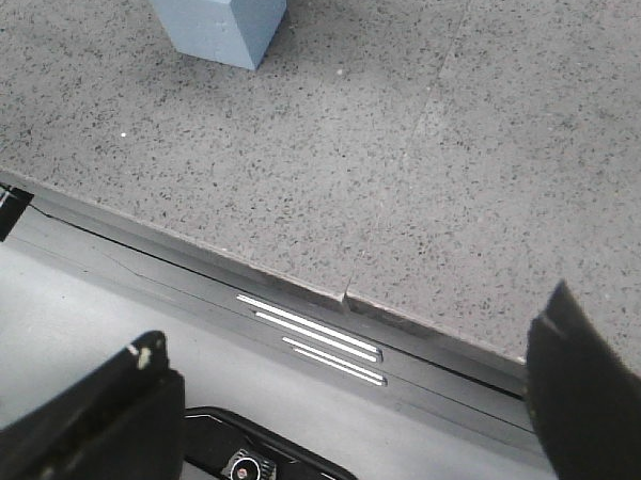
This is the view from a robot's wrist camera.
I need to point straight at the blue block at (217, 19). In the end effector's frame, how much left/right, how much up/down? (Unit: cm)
The sideways and vertical offset from the gripper's axis to the blue block at (217, 19) is 7.7 centimeters to the left and 7.3 centimeters up.
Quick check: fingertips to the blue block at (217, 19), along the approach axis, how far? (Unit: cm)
Moving straight along its axis, the tool tip reaches the level of the blue block at (217, 19) after 24.1 centimeters.
